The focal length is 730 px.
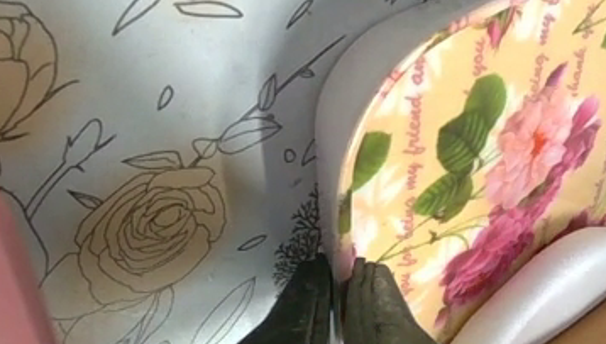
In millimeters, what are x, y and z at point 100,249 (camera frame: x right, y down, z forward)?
(-32, 12, 117)

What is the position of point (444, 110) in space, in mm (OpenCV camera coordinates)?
(28, -12, 144)

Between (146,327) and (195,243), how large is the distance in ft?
0.061

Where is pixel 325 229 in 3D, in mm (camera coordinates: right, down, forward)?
(4, 11, 133)

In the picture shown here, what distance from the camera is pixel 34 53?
0.094 metres

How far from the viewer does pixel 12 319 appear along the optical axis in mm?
105

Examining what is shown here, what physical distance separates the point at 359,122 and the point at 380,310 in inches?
1.17

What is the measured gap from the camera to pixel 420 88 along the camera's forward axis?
0.447 ft

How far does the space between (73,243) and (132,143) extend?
1.8 cm

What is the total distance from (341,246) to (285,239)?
0.019 meters

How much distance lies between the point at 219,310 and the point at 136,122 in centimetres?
4.9

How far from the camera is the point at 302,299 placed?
11.5 cm

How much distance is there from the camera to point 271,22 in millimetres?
113

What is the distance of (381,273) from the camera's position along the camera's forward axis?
0.129 m

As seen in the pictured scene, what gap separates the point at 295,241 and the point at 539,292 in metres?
0.090

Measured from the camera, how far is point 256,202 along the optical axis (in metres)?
0.133

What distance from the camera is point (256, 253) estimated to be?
14.0 centimetres

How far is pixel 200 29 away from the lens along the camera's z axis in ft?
0.348
